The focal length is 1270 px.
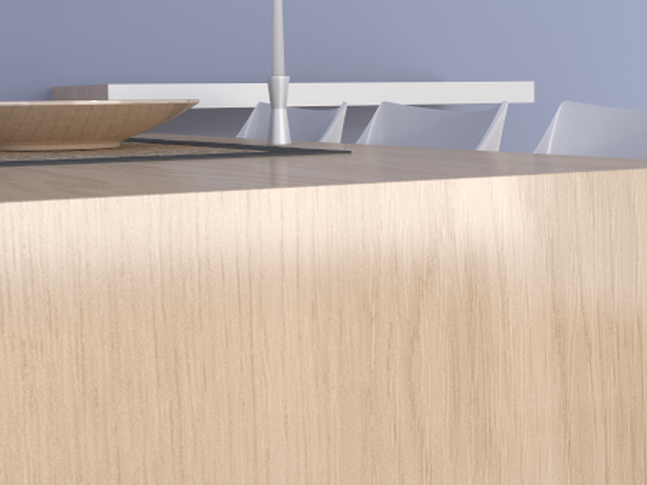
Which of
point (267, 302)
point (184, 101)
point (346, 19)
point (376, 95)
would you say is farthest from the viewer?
point (346, 19)

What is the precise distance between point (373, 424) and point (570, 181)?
0.34 metres

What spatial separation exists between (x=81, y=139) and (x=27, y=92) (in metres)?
1.44

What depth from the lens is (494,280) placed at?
135 centimetres

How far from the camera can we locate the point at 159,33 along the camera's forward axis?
361 cm

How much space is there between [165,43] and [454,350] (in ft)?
8.05

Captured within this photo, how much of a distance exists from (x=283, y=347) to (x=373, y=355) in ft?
0.34

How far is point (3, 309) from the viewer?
3.62 feet

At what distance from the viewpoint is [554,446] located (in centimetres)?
141

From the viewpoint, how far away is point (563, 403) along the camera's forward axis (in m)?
1.41

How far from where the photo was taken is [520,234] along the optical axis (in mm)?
1360

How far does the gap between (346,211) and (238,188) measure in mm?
115

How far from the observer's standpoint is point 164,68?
11.9ft

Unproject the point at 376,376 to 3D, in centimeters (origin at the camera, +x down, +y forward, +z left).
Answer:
(13, 129, -5)

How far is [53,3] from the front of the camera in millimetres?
3450

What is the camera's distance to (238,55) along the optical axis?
3.73 meters

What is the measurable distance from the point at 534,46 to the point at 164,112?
2406 millimetres

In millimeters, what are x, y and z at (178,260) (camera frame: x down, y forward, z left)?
(16, 1174, 132)

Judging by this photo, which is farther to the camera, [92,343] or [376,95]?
[376,95]

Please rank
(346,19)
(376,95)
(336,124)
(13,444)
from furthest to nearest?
1. (346,19)
2. (376,95)
3. (336,124)
4. (13,444)

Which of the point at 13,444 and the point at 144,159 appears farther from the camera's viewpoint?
the point at 144,159

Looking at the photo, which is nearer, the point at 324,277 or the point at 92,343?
the point at 92,343

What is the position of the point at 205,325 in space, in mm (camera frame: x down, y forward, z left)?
(76, 1194, 109)
